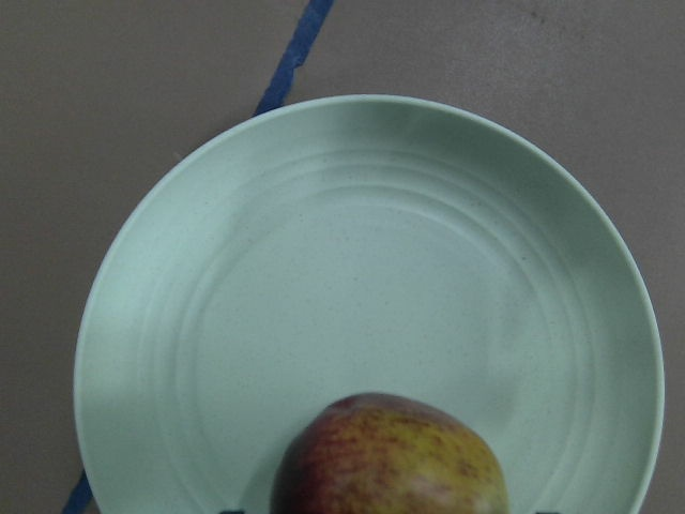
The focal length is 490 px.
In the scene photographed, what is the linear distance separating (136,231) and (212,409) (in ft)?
0.267

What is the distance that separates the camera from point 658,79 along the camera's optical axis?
0.729 ft

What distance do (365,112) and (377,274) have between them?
0.068m

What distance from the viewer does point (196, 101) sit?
22.5 centimetres

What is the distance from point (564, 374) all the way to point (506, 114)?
116 millimetres

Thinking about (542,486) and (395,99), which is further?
(542,486)

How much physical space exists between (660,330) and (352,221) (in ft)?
0.479

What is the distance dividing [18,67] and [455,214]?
209 mm

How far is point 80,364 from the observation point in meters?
0.192

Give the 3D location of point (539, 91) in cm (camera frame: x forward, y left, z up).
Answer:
(22.3, -8.8, 7.4)

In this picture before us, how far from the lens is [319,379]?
0.702ft

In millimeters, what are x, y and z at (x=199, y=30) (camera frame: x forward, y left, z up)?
(225, 66, 102)

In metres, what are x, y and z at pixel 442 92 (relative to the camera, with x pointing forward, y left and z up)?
(0.223, -0.044, 0.073)

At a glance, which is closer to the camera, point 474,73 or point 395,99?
point 395,99

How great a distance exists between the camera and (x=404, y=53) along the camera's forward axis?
22.4cm

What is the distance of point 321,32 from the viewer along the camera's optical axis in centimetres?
22.4

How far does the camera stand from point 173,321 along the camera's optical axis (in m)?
0.210

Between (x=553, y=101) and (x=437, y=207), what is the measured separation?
0.073 metres

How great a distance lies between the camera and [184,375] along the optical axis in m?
0.210

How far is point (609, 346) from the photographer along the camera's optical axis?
0.666ft

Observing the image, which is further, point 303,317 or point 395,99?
point 303,317
